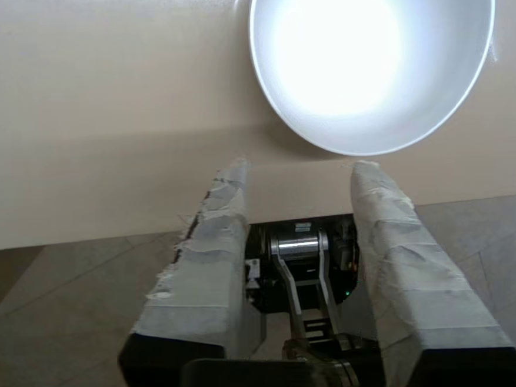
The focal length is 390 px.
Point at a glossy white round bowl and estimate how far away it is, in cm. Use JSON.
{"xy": [370, 46], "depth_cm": 21.4}
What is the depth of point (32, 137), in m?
0.22
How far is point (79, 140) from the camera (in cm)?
22.3
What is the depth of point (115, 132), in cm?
22.5
